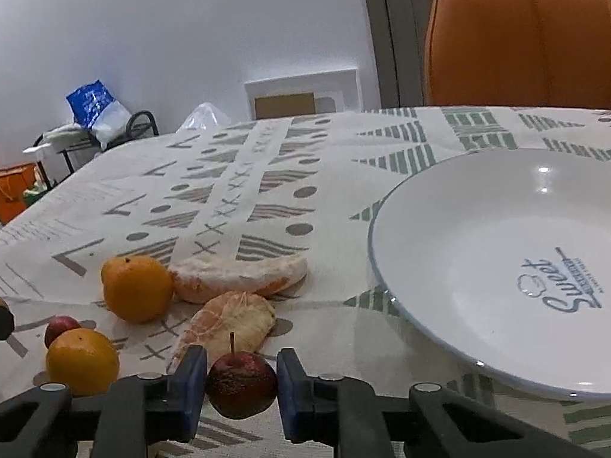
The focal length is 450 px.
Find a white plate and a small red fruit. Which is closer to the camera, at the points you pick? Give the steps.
White plate: pixel (559, 272), depth ≈ 20.3 cm
Small red fruit: pixel (239, 385), depth ≈ 11.6 cm
Compare the depths: 11.6 < 20.3
Closer: small red fruit
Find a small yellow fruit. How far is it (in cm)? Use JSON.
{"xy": [80, 358], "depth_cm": 20.4}
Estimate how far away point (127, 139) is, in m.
1.851
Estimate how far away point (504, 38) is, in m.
0.585
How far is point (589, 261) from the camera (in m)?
0.202
